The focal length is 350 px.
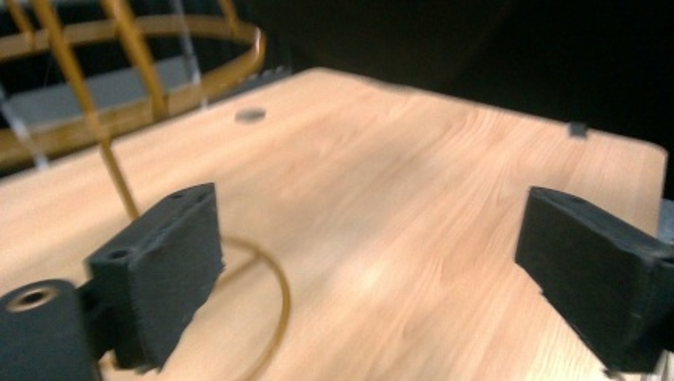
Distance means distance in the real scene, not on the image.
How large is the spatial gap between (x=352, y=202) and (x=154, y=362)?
0.301 meters

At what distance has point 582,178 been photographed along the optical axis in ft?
1.264

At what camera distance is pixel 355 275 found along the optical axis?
0.923 feet

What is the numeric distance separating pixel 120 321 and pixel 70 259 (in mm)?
315

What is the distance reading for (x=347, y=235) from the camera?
12.61 inches

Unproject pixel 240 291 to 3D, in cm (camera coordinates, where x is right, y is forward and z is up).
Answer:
(-7.6, 27.0, -7.9)

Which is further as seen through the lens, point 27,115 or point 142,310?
point 27,115

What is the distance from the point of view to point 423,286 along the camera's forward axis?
26.9 centimetres

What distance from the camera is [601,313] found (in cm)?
6.9

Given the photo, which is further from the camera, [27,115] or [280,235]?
[27,115]

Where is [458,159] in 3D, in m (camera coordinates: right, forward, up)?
(0.150, 0.427, 0.039)

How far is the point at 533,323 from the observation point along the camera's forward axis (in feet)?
0.788

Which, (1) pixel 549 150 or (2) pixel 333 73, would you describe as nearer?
(1) pixel 549 150

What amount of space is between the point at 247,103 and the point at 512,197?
0.445 m

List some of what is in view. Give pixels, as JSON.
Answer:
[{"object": "stand", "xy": [135, 111]}]

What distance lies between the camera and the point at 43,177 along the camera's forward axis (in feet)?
1.378

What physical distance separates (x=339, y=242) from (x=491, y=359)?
14.8 cm

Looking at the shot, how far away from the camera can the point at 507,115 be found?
0.533 metres
